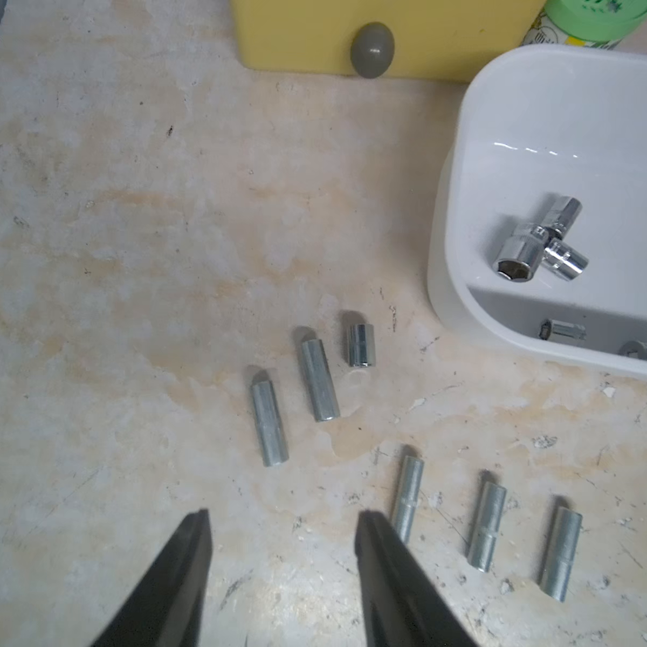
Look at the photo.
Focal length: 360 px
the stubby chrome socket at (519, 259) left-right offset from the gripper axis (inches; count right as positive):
6
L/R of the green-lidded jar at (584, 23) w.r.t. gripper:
right
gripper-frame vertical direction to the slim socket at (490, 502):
down
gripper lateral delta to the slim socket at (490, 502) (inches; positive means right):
5
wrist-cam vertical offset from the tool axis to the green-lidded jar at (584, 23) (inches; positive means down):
-6
